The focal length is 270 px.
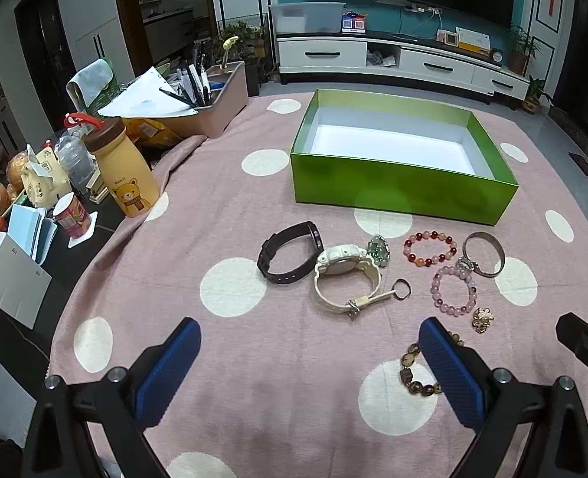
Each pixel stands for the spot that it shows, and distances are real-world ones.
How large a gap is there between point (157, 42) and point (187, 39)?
723mm

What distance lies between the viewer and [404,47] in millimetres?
1358

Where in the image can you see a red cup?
(73, 217)

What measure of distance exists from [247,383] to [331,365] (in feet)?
0.245

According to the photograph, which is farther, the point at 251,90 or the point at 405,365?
the point at 251,90

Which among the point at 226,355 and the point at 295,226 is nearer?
the point at 226,355

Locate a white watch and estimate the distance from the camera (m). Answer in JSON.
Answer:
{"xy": [346, 278], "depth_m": 0.263}

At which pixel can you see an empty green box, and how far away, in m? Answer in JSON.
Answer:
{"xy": [400, 189], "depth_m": 0.280}

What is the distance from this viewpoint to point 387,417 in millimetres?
175

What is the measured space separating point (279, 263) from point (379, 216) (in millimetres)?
133

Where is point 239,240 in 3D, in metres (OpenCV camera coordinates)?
(-0.063, 0.002, 0.303)

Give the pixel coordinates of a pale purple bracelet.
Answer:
(454, 289)

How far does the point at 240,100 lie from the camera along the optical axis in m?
0.507

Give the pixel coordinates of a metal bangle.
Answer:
(485,254)

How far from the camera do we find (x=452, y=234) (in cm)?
28.4

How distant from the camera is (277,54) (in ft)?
5.049

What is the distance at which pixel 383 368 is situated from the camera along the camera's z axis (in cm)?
20.3

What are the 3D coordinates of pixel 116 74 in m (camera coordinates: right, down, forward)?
(-1.776, -1.619, 1.815)

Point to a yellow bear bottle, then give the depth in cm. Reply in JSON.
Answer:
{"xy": [125, 172], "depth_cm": 29.8}

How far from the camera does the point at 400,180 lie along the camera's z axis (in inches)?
10.63

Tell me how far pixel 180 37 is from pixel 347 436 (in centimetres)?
395.0

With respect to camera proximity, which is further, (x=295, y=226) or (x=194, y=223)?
(x=194, y=223)

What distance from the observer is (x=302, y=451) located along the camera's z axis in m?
0.165
